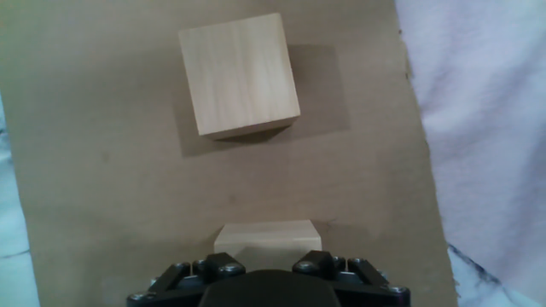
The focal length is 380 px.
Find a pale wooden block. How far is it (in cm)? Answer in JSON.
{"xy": [235, 50], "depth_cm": 21.8}
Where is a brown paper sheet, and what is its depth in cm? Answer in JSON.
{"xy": [135, 188], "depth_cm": 27.3}
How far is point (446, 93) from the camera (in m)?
0.286
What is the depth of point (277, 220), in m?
0.276
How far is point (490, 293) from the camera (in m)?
0.285
